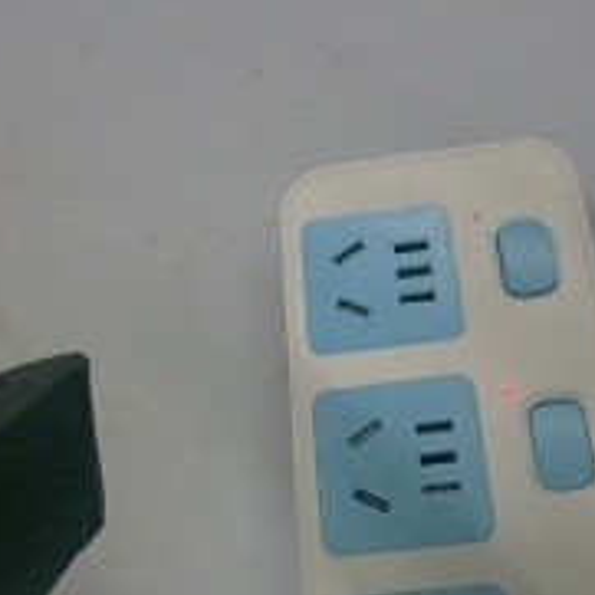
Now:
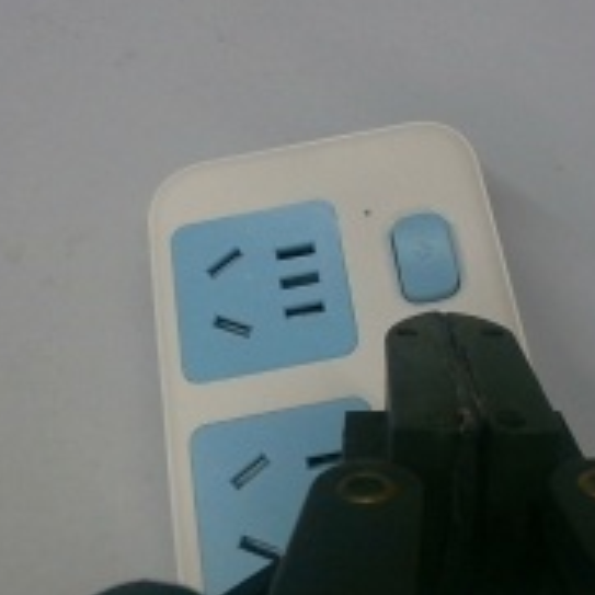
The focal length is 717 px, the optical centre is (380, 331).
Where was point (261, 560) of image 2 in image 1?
[372, 511]
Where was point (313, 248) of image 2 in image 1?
[427, 244]
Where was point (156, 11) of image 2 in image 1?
[283, 34]
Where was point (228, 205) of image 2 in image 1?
[352, 204]
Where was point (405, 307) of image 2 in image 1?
[507, 300]
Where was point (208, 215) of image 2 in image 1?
[335, 211]
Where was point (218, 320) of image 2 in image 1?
[341, 302]
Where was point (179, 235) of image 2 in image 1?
[309, 227]
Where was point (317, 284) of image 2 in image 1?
[429, 276]
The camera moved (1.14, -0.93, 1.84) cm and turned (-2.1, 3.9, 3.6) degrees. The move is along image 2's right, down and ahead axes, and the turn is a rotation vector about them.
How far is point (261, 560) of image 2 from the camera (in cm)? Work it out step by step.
Same point in image 1: (372, 511)
Lens distortion: small
Corrected for the turn = (372, 511) rotated by (2.1, -3.9, -3.6) degrees = (334, 485)
Disparity in y = 485 − 560 = -75 px
Pixels from centre = 485 − 331 = 154 px
Depth = (focal length × move down − pixels from centre × move ahead) / disparity = (717 × (-0.93) − 154 × 1.84) / (-75) = (-666.81 − 283.36) / (-75) = -950.17 / (-75) = 12.7 cm
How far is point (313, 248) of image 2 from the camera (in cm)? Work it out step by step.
Same point in image 1: (427, 244)
Lens distortion: small
Corrected for the turn = (427, 244) rotated by (2.1, -3.9, -3.6) degrees = (372, 216)
Disparity in x = 372 − 313 = 59 px
Pixels from centre = 372 − 380 = -8 px
Depth = (focal length × move right − pixels from centre × move ahead) / disparity = (717 × 1.14 − (-8) × 1.84) / 59 = (817.38 − (-14.72)) / 59 = 832.1 / 59 = 14.1 cm
